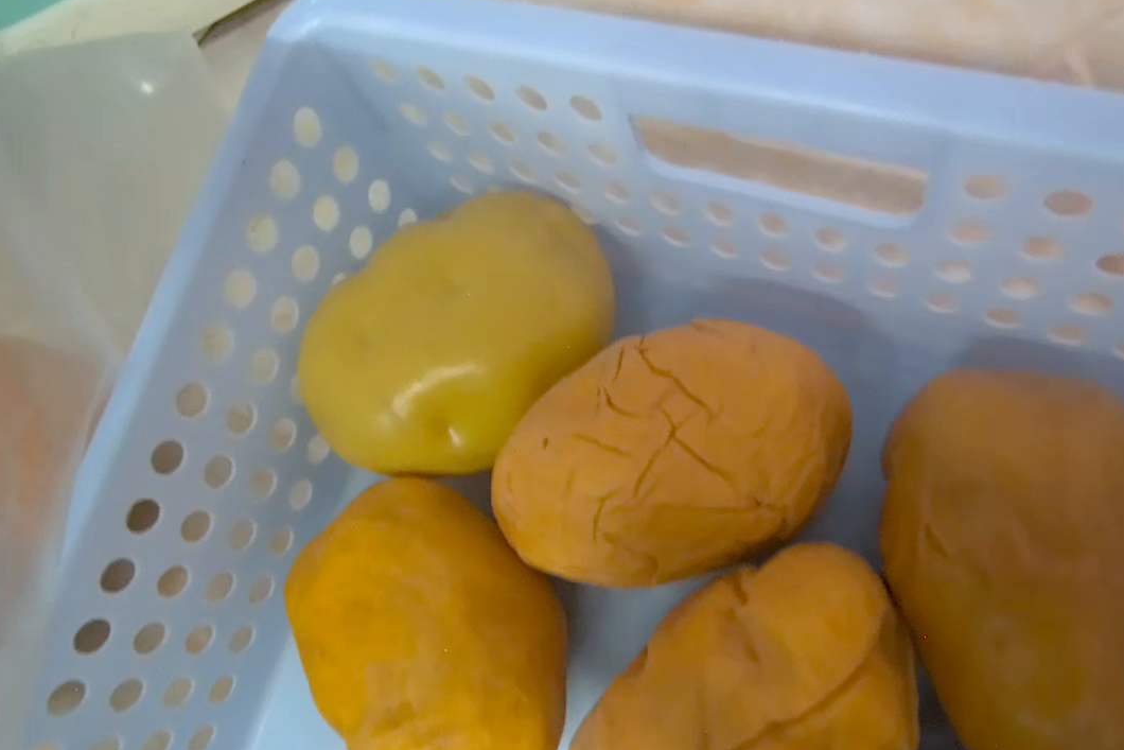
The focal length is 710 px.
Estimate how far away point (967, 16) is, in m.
0.219
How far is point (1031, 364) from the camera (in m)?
0.181
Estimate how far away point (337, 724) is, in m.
0.173
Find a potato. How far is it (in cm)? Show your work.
Position in the image: (674, 455)
Edges: (492, 501), (851, 409)
Apparent size = sqrt((851 - 492)^2 + (501 - 409)^2) = 371 px
True size: about 8.9 cm
Distance from the camera = focal length * true size / apparent size = 710 * 8.9 / 371 = 17.0 cm
